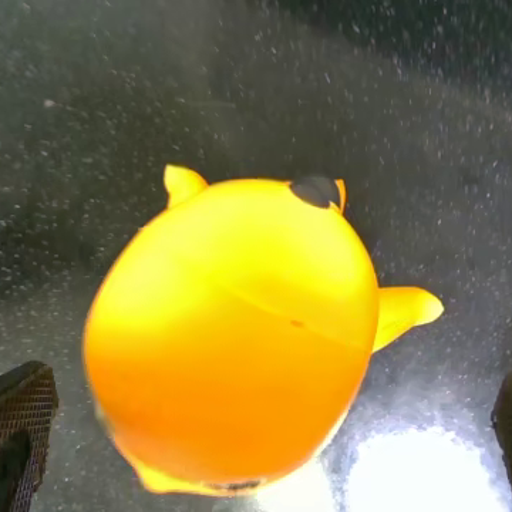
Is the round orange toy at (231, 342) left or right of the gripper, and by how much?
About 0.3 centimetres left, I think.
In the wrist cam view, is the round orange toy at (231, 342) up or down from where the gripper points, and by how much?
Offset is 2.6 centimetres up.
